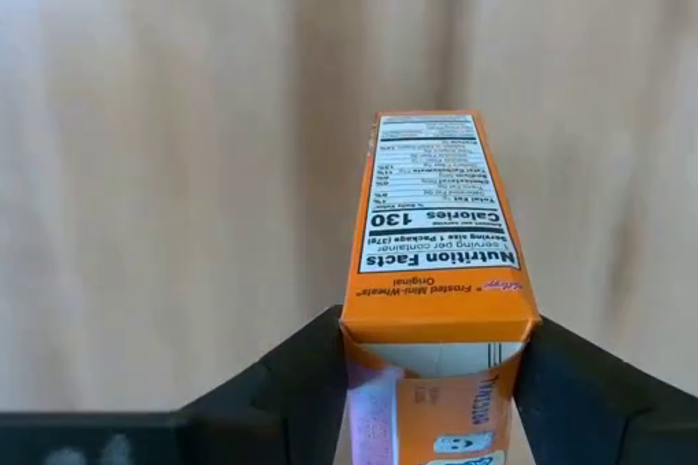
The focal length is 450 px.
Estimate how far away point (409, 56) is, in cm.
21.7
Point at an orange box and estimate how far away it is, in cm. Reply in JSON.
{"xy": [439, 317], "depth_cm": 8.6}
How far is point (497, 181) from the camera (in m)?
0.125
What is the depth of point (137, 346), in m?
0.278
